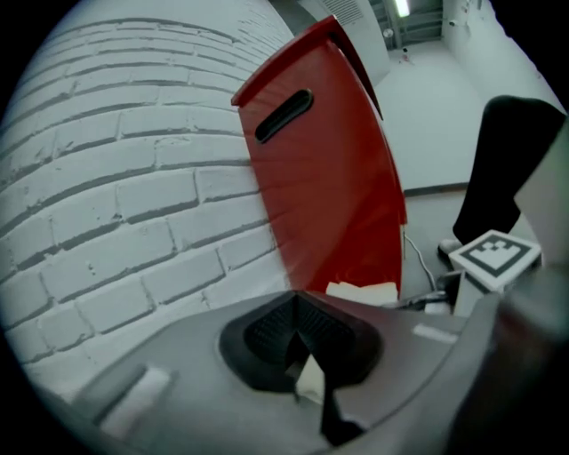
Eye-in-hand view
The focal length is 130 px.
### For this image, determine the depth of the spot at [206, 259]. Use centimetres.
19.2 centimetres, roughly.

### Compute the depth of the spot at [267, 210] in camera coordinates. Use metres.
Estimated at 0.275 metres.

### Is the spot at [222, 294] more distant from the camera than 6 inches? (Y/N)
Y.

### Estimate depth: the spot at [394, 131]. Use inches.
About 73.4 inches.

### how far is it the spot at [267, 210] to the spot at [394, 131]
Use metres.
Around 3.181 metres.

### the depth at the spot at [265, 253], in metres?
Its depth is about 0.276 metres.

